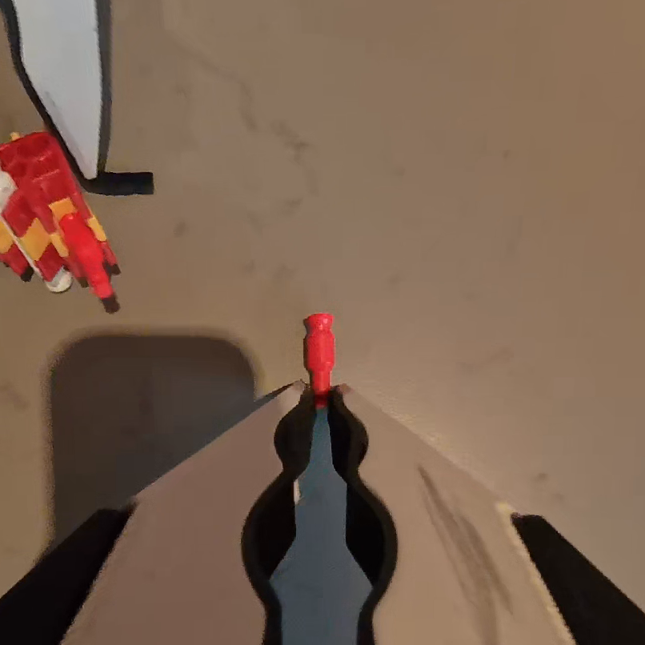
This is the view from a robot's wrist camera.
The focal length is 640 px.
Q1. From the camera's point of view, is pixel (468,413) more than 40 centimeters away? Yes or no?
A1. No

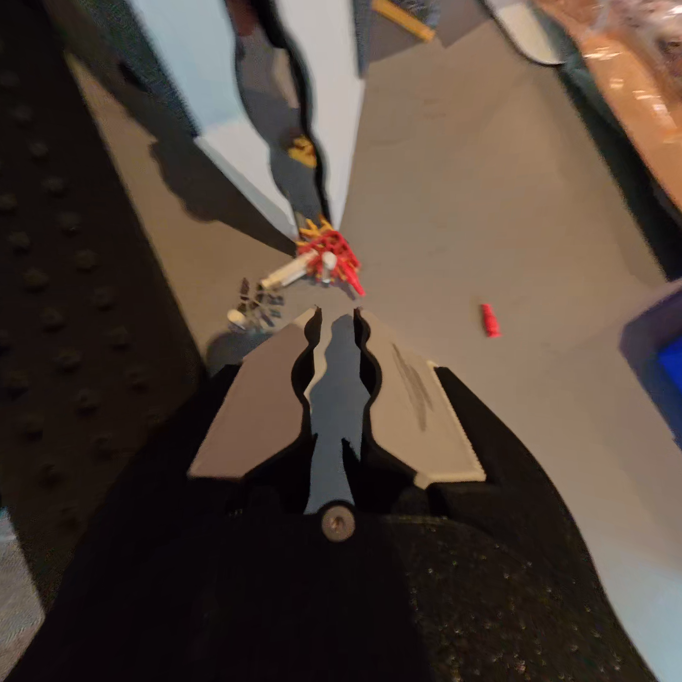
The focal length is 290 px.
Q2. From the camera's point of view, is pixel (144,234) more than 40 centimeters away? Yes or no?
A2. No

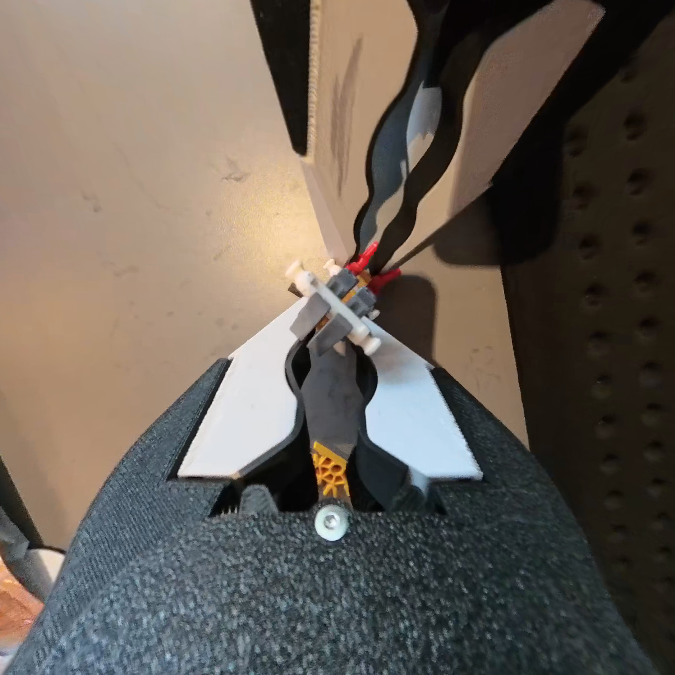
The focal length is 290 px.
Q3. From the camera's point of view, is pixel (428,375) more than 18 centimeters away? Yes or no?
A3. No

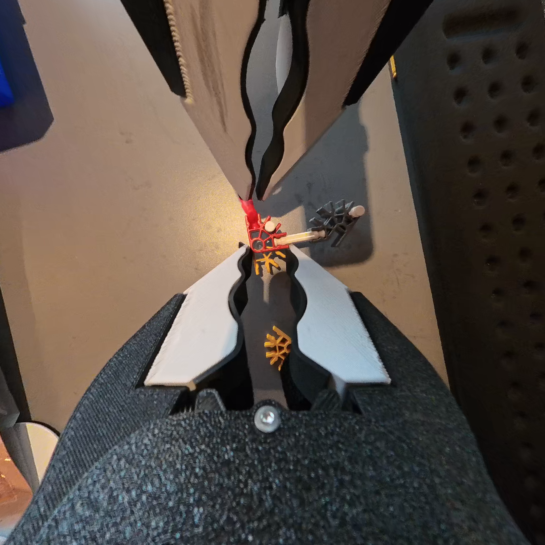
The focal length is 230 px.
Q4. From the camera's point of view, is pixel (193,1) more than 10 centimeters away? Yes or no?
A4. No

